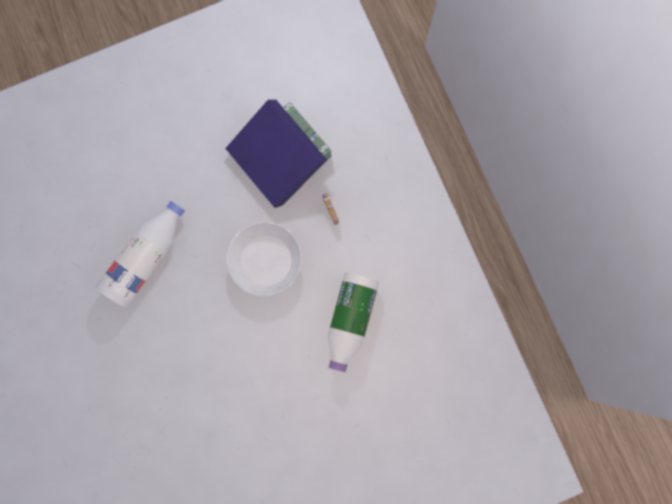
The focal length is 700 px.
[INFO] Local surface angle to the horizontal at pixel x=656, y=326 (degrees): 90
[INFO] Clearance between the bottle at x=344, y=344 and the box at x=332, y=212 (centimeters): 8.8
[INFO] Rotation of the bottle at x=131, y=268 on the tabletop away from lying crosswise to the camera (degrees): 55
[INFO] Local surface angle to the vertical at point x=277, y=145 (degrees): 60
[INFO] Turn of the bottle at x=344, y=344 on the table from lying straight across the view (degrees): 75
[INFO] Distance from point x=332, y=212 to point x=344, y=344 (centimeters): 22.5
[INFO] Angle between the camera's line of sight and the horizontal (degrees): 83
